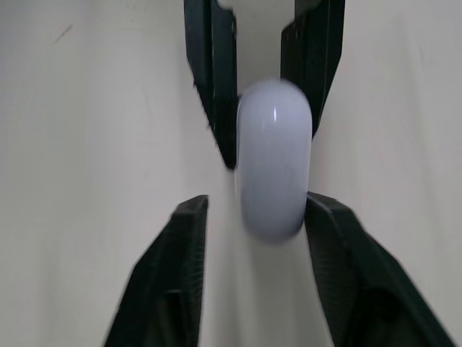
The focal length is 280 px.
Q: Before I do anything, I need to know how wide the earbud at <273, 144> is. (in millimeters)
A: Approx. 22 millimeters
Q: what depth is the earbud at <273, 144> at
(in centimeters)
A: Approx. 7.9 centimeters
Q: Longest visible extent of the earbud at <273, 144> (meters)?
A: Approx. 0.049 meters
